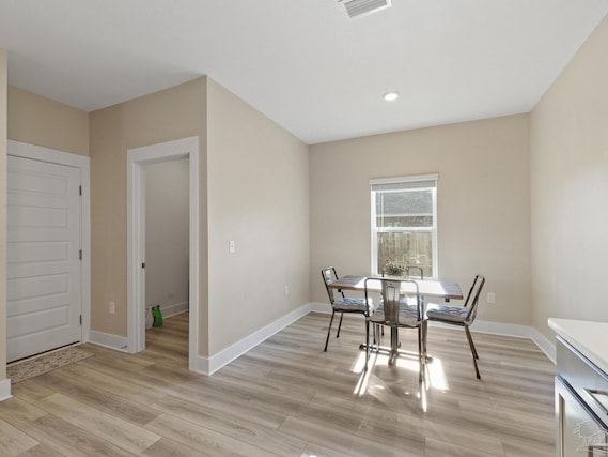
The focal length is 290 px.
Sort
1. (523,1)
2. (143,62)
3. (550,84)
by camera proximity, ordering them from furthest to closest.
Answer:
(550,84) → (143,62) → (523,1)

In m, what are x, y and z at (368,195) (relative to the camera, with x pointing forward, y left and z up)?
(4.45, -0.96, 0.50)

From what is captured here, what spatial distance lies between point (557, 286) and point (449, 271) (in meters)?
1.18

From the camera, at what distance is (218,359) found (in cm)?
270

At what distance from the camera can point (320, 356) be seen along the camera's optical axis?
300 cm

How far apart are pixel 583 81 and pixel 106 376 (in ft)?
15.2

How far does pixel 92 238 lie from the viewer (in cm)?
329

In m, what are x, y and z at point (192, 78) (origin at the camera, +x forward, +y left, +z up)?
(2.70, 1.06, 1.42)

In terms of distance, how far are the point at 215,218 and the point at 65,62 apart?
180 cm

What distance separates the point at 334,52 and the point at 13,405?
362cm

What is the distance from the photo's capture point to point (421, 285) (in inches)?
124

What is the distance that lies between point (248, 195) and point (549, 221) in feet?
10.4

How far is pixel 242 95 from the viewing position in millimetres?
3075

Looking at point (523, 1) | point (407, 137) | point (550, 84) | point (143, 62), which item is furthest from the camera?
point (407, 137)

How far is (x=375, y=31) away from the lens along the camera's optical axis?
2120mm

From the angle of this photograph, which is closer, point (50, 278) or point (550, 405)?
point (550, 405)

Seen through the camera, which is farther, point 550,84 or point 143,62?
point 550,84

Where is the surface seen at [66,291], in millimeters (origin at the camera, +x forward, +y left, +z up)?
(3121, 2653, -703)

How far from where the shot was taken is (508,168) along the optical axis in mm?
3734

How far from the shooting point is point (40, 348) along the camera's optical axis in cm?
289

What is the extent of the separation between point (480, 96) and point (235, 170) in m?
2.73

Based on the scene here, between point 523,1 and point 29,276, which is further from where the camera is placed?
point 29,276

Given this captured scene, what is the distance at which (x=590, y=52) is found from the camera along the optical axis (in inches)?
88.1
